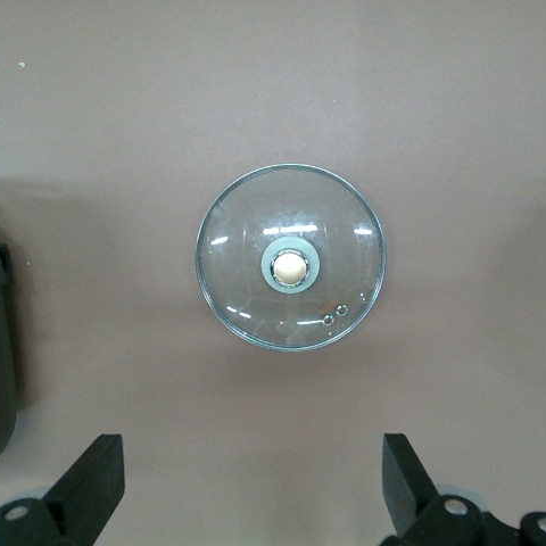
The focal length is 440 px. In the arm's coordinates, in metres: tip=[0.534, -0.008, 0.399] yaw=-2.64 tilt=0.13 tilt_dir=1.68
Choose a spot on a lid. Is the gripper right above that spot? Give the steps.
Lid: at (290, 256)
Spot straight below the gripper: (288, 268)
Offset right in the image ≈ 0.002 m
Offset up in the image ≈ 0.012 m
Image right, in the arm's axes = (cos(yaw), sin(yaw)) = (cos(-2.64), sin(-2.64)) = (-0.877, -0.481)
Image up, in the arm's axes = (-sin(yaw), cos(yaw)) = (0.481, -0.877)
Move = offset right × image right + offset up × image up = 0.002 × (-0.877, -0.481) + 0.012 × (0.481, -0.877) = (0.004, -0.011) m
New position = tip + move = (0.534, -0.008) + (0.004, -0.011) = (0.538, -0.019) m
Distance to move = √(0.004² + (-0.011)²) = 0.012 m
Lined up (within 0.02 m)? 0.012 < 0.02, so yes
